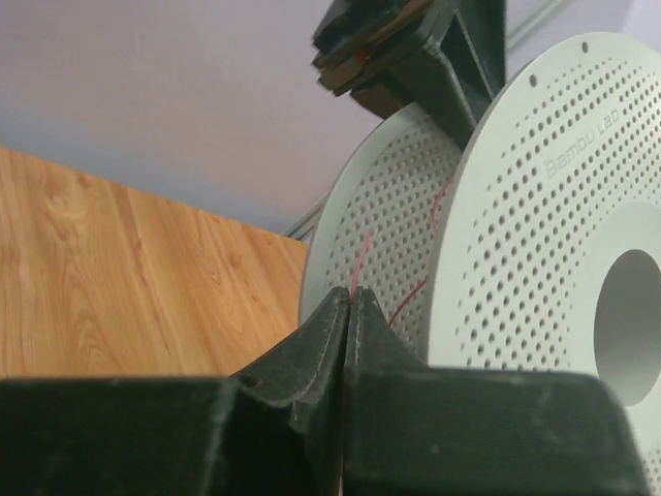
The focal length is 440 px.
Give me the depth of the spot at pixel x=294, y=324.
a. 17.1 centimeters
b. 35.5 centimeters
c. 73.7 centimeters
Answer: c
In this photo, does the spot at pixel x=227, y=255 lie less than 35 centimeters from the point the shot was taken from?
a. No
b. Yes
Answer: a
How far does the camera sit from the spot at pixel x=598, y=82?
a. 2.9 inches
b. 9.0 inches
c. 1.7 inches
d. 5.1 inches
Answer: d
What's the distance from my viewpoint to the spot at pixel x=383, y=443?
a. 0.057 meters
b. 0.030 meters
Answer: b
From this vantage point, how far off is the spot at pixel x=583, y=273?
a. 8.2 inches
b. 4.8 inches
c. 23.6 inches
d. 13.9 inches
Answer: b
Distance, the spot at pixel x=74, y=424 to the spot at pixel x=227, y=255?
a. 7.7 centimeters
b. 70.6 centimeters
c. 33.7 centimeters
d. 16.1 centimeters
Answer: b
